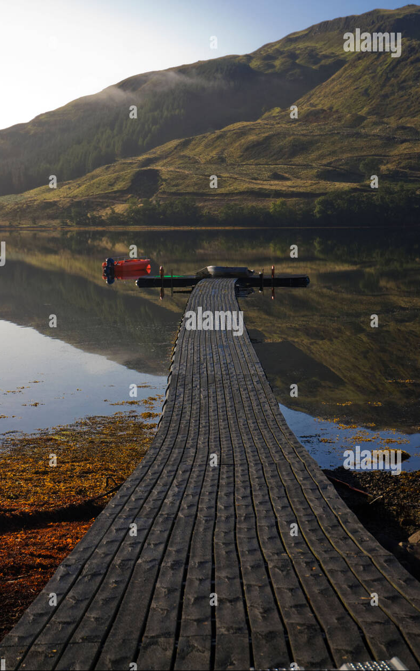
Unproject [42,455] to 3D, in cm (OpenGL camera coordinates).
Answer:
(-501, -360, -1705)

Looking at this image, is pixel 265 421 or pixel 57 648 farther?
pixel 265 421

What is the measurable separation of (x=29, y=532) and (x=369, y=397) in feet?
49.4

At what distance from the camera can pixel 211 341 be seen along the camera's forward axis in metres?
22.8

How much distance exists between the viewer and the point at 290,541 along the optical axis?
7.25 metres

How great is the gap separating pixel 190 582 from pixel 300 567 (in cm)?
128

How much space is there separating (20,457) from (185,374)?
5561 mm

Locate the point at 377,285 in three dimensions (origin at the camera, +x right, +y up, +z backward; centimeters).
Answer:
(1532, 456, -5239)

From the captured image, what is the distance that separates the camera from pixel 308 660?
4720mm

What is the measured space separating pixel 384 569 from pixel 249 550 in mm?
1610

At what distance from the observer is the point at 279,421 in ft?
45.4

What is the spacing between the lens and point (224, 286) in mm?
36999

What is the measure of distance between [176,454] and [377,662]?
291 inches

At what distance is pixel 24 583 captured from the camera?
8684 millimetres

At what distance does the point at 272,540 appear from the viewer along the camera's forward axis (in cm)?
727

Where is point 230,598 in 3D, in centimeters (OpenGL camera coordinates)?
(20, -267, -576)

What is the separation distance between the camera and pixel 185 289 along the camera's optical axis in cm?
5201

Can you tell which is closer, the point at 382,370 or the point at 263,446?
the point at 263,446

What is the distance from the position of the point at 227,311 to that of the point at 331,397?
26.0 feet

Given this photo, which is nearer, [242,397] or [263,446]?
[263,446]

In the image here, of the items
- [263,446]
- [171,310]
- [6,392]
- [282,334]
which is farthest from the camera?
[171,310]

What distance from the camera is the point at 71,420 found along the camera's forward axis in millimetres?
20342

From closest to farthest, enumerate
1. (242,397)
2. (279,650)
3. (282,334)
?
(279,650)
(242,397)
(282,334)
